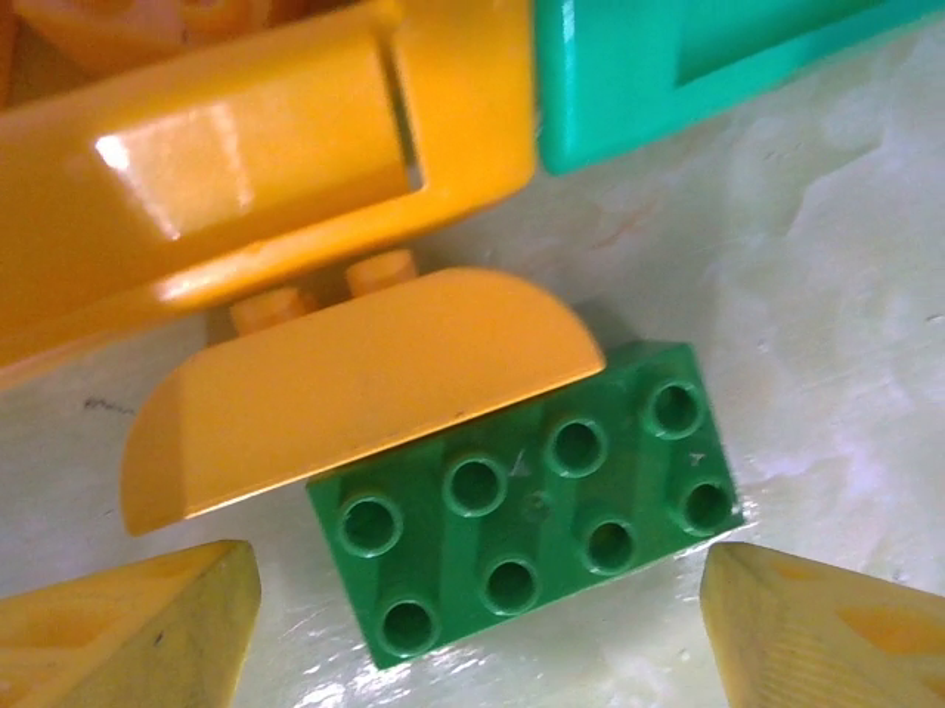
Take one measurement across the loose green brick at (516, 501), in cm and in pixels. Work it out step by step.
Real size ≈ 6.1 cm
Endpoints: (338, 572), (714, 423)
Size in pixels = √((714 - 338)² + (572 - 423)²) = 404 px
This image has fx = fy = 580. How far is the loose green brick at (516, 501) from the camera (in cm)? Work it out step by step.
Distance from the camera = focal length × real size / size in pixels = 580 × 6.1 / 404 = 8.8 cm
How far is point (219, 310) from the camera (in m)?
0.101
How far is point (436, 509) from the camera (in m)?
0.085
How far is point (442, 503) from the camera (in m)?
0.085
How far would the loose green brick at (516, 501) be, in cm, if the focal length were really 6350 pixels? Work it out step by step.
Distance from the camera = focal length × real size / size in pixels = 6350 × 6.1 / 404 = 95.9 cm
